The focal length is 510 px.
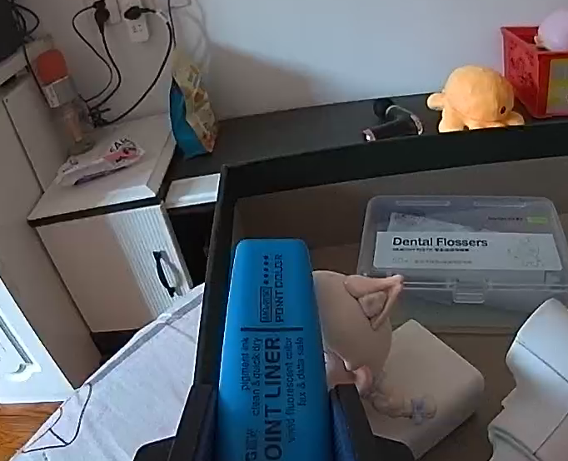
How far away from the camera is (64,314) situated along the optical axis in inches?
42.15

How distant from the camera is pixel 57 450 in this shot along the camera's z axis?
0.595 feet

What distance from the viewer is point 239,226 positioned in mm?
229

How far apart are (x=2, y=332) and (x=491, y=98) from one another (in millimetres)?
1108

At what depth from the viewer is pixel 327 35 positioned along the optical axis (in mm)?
1151

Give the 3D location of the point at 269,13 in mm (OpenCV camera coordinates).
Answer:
(-31, -507, 1122)

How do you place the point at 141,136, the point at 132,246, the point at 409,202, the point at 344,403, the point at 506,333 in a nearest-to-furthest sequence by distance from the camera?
the point at 344,403, the point at 506,333, the point at 409,202, the point at 132,246, the point at 141,136

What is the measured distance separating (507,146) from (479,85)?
792 mm

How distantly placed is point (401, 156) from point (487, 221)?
0.05 m

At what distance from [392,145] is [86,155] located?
3.342 ft

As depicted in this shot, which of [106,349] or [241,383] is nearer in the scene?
[241,383]

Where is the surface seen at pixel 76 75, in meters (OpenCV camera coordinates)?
(-0.510, -0.393, 1.161)

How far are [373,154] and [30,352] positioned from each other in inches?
39.33

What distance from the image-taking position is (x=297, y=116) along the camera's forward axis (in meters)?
1.20

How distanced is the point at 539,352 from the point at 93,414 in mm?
172

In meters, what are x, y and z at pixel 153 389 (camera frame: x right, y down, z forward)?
(-0.055, 0.067, 0.203)

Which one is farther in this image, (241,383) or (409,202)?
(409,202)

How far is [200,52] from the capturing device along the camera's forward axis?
1.17m

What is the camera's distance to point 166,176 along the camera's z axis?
104.9 cm

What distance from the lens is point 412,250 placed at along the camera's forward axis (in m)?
0.20

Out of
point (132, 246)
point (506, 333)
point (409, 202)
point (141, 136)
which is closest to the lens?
point (506, 333)

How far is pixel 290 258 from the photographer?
0.14 meters

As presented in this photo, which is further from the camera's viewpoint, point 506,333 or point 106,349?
point 106,349
